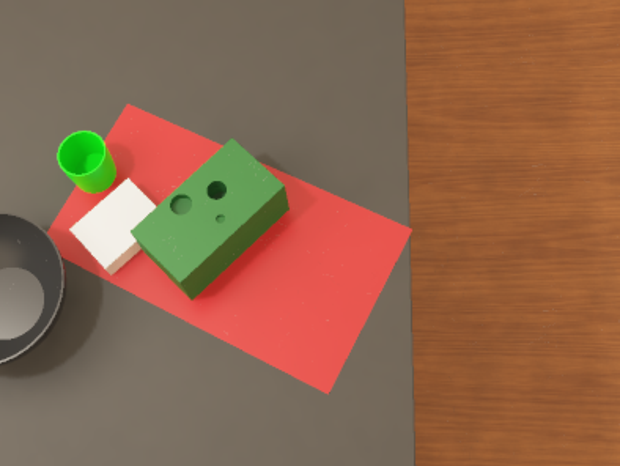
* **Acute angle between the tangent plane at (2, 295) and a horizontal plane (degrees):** 0
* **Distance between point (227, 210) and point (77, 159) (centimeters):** 25.4
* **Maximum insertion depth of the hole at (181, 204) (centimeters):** 1.3
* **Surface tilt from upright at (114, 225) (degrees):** 90
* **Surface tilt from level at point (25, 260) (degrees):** 38
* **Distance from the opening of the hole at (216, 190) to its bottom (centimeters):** 3.6
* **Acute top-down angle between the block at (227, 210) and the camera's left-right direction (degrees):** 45
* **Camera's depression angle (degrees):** 69
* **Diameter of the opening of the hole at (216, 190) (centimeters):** 2.5
